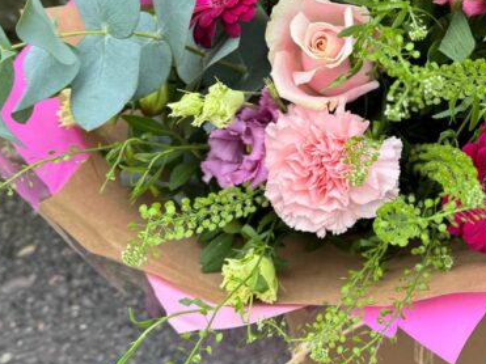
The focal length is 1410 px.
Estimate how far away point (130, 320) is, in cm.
117.5
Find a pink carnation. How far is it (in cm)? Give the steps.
Location: (328, 170)
Endpoints: (265, 153), (398, 189)
Apparent size = sqrt((398 - 265)^2 + (189 - 153)^2) = 138 px
Real size ≈ 7.8 cm
Depth = focal length * real size / apparent size = 1410 * 7.8 / 138 = 79.7 cm
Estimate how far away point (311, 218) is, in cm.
79.8
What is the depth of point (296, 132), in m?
0.794
